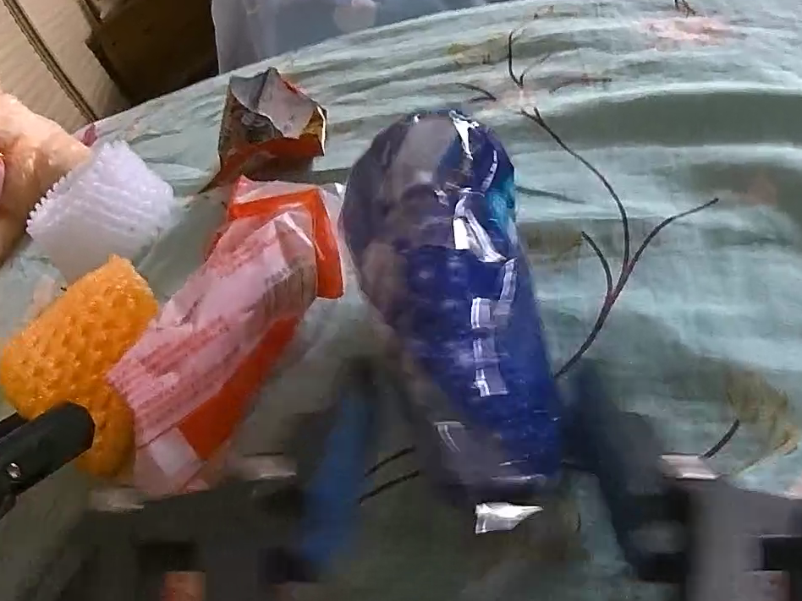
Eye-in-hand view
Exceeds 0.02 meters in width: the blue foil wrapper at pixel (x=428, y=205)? Yes
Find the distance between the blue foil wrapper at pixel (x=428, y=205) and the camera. Maybe 0.118 meters.
